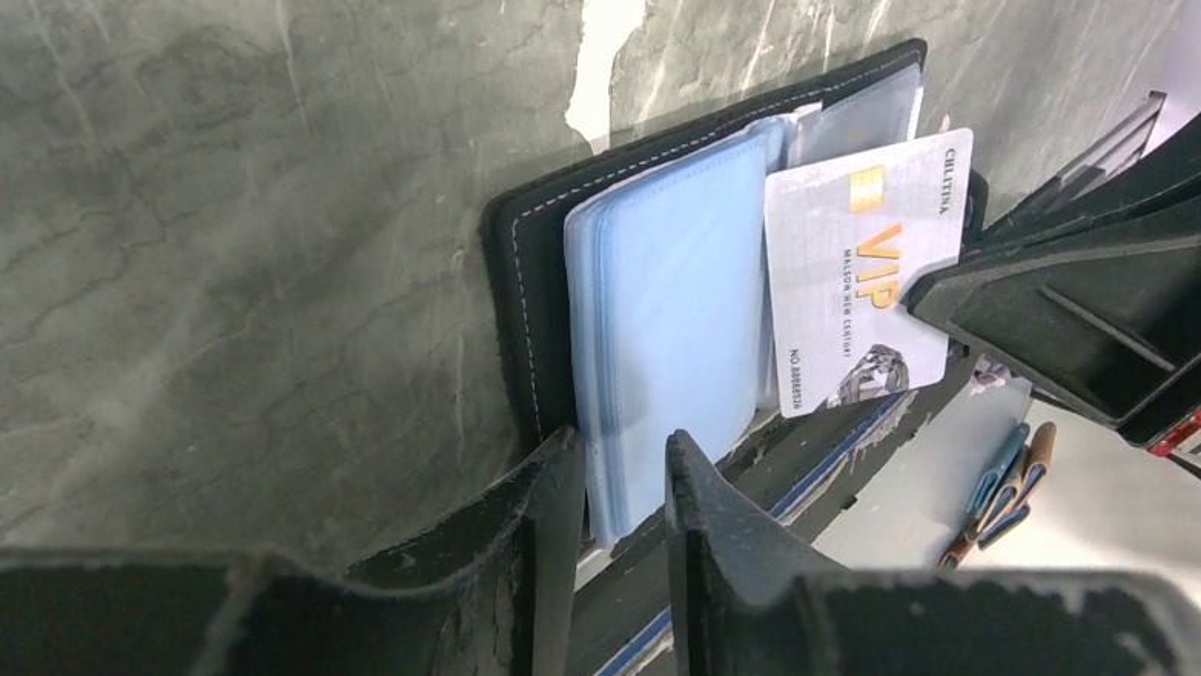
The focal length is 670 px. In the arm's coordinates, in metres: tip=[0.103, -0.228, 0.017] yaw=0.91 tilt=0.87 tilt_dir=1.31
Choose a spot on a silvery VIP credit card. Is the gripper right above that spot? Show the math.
Silvery VIP credit card: pixel (860, 208)
Going straight down, the gripper lands at: (616, 431)
Gap right in the image ≈ 0.076 m
Gap up in the image ≈ 0.035 m
Image right, in the arm's axes = (cos(yaw), sin(yaw)) = (cos(0.91), sin(0.91)) = (0.614, 0.790)
Image up, in the arm's axes = (-sin(yaw), cos(yaw)) = (-0.790, 0.614)
Move = gap right × image right + gap up × image up = 0.076 × (0.614, 0.790) + 0.035 × (-0.790, 0.614) = (0.019, 0.082) m
Target = tip + move = (0.103, -0.228) + (0.019, 0.082) = (0.122, -0.146) m
Distance to move = √(0.019² + 0.082²) = 0.084 m
Lined up (within 0.02 m)? 0.084 ≥ 0.02, so no
